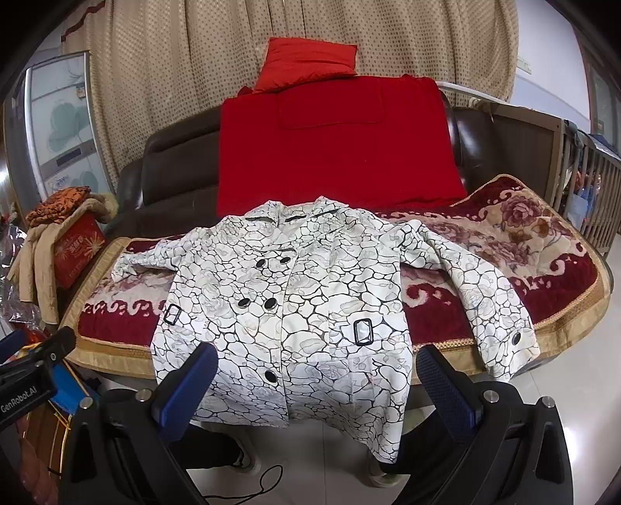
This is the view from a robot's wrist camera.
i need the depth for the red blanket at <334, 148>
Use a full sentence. The distance from the camera to the red blanket at <334, 148> is 75.1 cm.
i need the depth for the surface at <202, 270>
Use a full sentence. The distance from the camera to the surface at <202, 270> is 48.0 cm.
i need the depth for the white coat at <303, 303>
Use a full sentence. The distance from the camera to the white coat at <303, 303> is 38.5 cm.
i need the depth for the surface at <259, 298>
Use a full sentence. The distance from the camera to the surface at <259, 298> is 41.5 cm.
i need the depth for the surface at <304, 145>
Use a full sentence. The distance from the camera to the surface at <304, 145> is 76.5 cm.
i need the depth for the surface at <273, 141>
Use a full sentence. The distance from the camera to the surface at <273, 141> is 77.5 cm.
